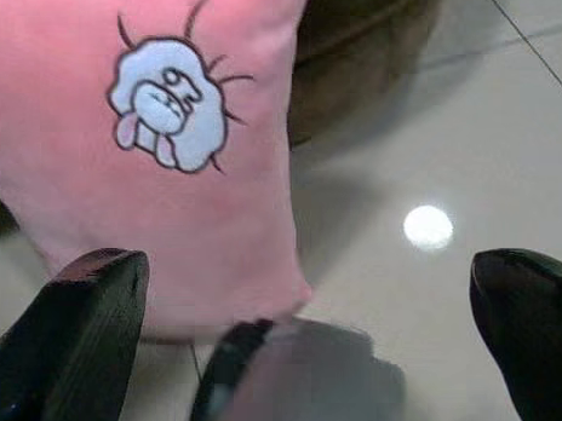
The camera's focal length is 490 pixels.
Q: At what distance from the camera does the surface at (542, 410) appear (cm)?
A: 8.2
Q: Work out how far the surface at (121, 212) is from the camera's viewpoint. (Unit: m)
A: 0.338
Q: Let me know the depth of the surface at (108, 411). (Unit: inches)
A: 3.2
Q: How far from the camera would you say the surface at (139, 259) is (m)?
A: 0.100
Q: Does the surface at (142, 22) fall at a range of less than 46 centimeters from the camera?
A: Yes.
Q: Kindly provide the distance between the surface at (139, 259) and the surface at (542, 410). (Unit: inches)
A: 3.1
